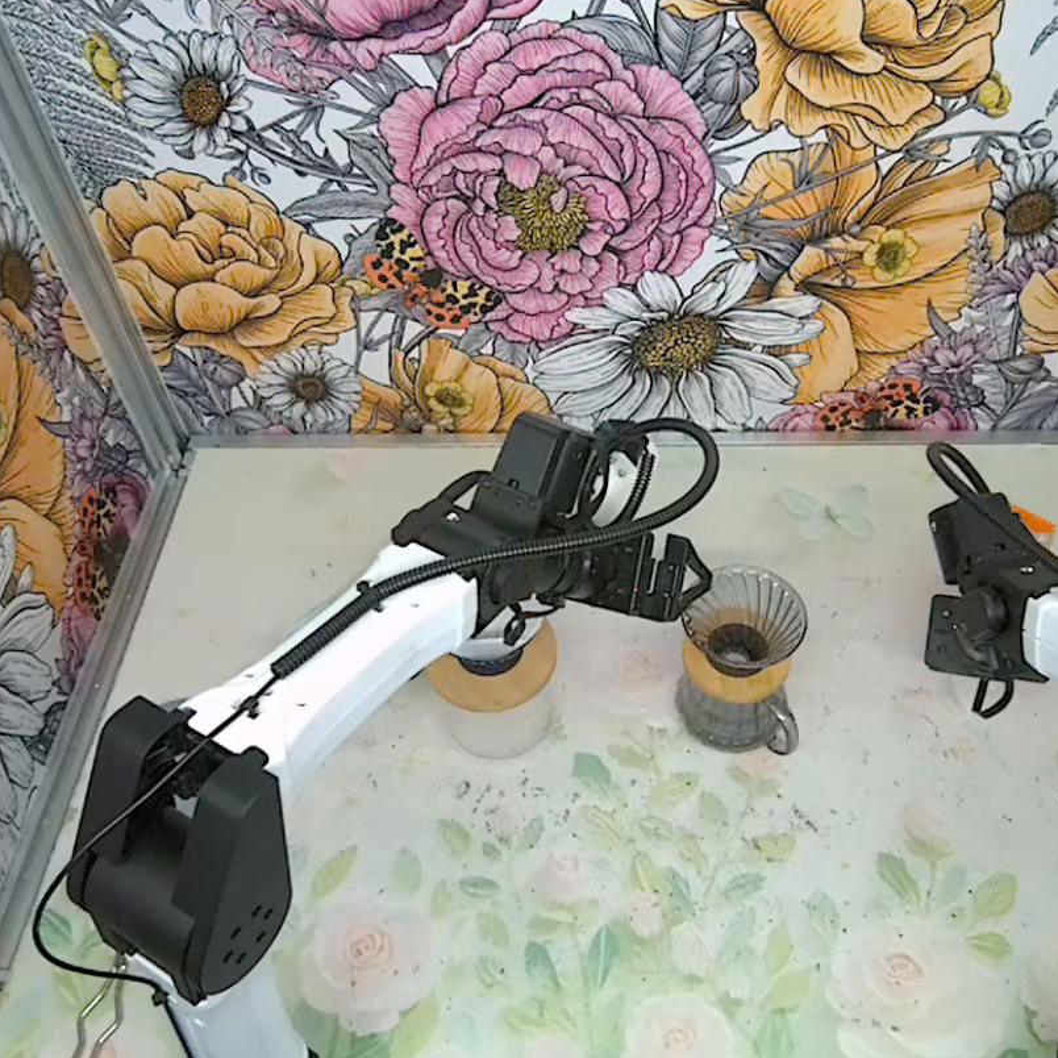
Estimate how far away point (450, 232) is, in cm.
105.9
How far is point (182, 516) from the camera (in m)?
1.166
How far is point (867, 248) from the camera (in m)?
1.075
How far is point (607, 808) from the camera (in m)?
0.932
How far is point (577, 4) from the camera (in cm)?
88.9
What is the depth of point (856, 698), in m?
1.018
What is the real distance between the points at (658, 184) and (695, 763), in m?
0.580
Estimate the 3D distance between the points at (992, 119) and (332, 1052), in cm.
102.3
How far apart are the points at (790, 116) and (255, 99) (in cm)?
50.9
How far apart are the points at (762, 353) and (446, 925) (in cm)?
71.5
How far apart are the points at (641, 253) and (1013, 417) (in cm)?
54.2
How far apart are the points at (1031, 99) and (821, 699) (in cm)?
61.5
